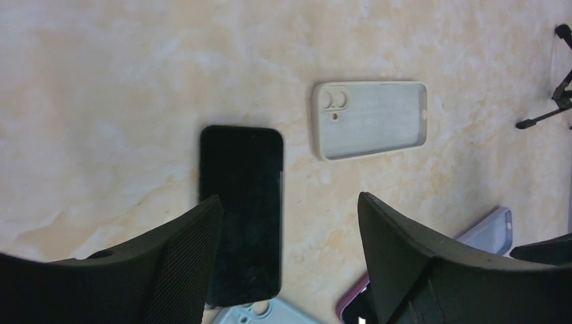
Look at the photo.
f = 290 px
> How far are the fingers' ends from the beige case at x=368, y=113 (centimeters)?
19.3 cm
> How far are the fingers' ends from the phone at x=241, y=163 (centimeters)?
9.9 cm
